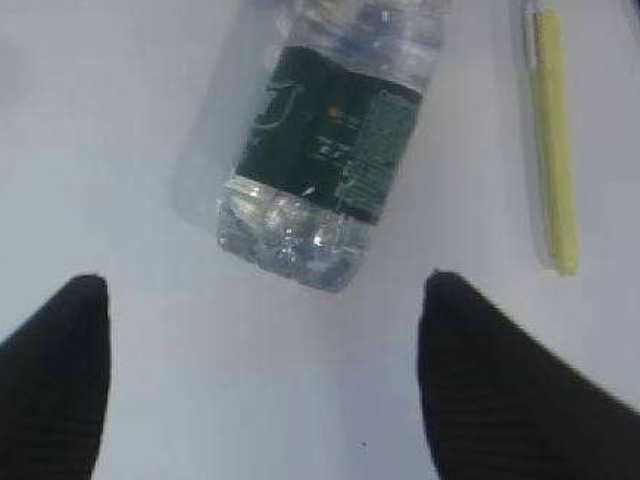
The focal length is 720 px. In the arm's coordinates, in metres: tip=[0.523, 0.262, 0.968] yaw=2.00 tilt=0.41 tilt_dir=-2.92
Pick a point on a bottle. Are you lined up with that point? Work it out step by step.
Bottle: pixel (308, 187)
Spot straight below the gripper: (223, 233)
Gap right in the picture ≈ 0.029 m
Gap up in the picture ≈ 0.018 m
Picture right, in the arm's axes = (cos(yaw), sin(yaw)) = (cos(2.00), sin(2.00)) = (-0.416, 0.909)
Picture up, in the arm's axes = (-sin(yaw), cos(yaw)) = (-0.909, -0.416)
Move = gap right · picture right + gap up · picture up = 0.029 · (-0.416, 0.909) + 0.018 · (-0.909, -0.416) = (-0.028, 0.019) m
New position = tip + move = (0.523, 0.262) + (-0.028, 0.019) = (0.495, 0.281) m
Distance to move = √((-0.028)² + 0.019²) = 0.034 m
Lined up (within 0.02 m)? 0.034 ≥ 0.02, so no
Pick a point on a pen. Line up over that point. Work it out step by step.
Pen: pixel (540, 19)
Spot straight below the gripper: (223, 233)
Gap right in the picture ≈ 0.138 m
Gap up in the picture ≈ 0.091 m
Picture right, in the arm's axes = (cos(yaw), sin(yaw)) = (cos(2.00), sin(2.00)) = (-0.416, 0.909)
Picture up, in the arm's axes = (-sin(yaw), cos(yaw)) = (-0.909, -0.416)
Move = gap right · picture right + gap up · picture up = 0.138 · (-0.416, 0.909) + 0.091 · (-0.909, -0.416) = (-0.140, 0.088) m
New position = tip + move = (0.523, 0.262) + (-0.140, 0.088) = (0.383, 0.350) m
Distance to move = √((-0.140)² + 0.088²) = 0.165 m
Lined up before moving (within 0.02 m)? 0.165 ≥ 0.02, so no
